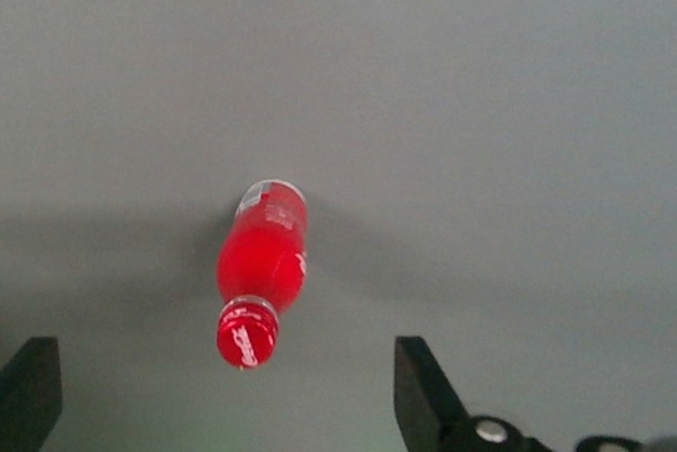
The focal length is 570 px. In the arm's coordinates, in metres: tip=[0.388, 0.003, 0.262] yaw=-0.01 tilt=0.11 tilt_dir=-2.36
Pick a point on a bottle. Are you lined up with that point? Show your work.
Bottle: pixel (260, 266)
Going straight down, the gripper lands at: (272, 149)
Gap right in the image ~ 0.001 m
Gap up in the image ~ -0.031 m
Image right, in the arm's axes = (cos(yaw), sin(yaw)) = (cos(-0.01), sin(-0.01)) = (1.000, -0.010)
Image up, in the arm's axes = (-sin(yaw), cos(yaw)) = (0.010, 1.000)
Move = gap right * image right + gap up * image up = 0.001 * (1.000, -0.010) + (-0.031) * (0.010, 1.000) = (0.001, -0.031) m
Target = tip + move = (0.388, 0.003) + (0.001, -0.031) = (0.389, -0.028) m
Distance to move = sqrt(0.001**2 + (-0.031)**2) = 0.031 m
Lined up (within 0.02 m)? 0.031 >= 0.02, so no
